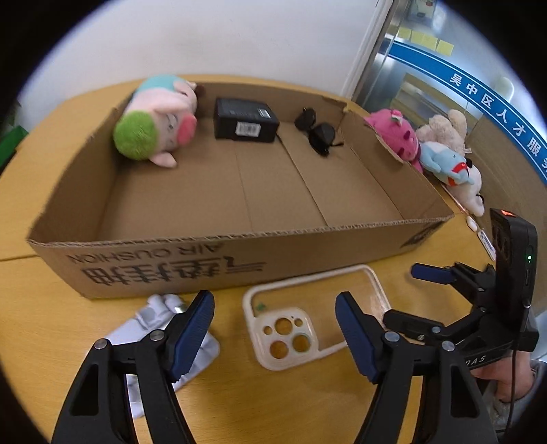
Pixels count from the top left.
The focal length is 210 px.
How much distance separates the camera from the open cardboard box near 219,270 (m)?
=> 0.137
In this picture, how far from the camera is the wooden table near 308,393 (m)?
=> 0.135
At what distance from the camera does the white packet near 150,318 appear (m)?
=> 0.130
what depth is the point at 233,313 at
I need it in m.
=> 0.165
